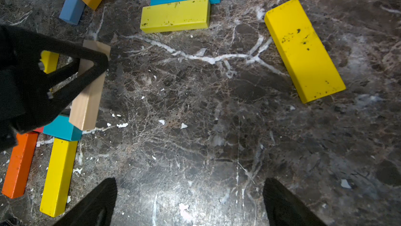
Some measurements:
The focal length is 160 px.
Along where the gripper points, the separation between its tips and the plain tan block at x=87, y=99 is 0.094 m.
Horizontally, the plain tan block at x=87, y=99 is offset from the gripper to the left.
